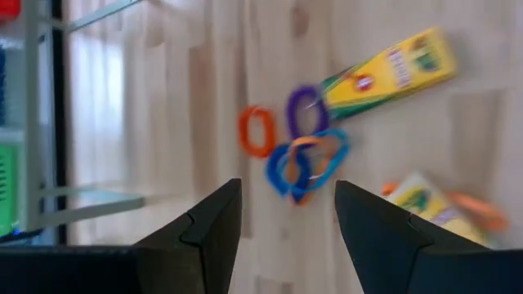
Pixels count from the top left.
[request] For my lab report, what is the width of the yellow-green crayon box seen at (414, 64)?
a) 20 cm
b) 4 cm
c) 12 cm
d) 7 cm
[reply] b) 4 cm
[request] Which lies at the greater depth: the green basket or the yellow-green crayon box seen at (414, 64)?
a) the yellow-green crayon box
b) the green basket
[reply] b) the green basket
[request] From the yellow-green crayon box seen at (414, 64), how far is the green basket seen at (8, 150)?
a) 39 cm
b) 92 cm
c) 60 cm
d) 26 cm
[reply] a) 39 cm
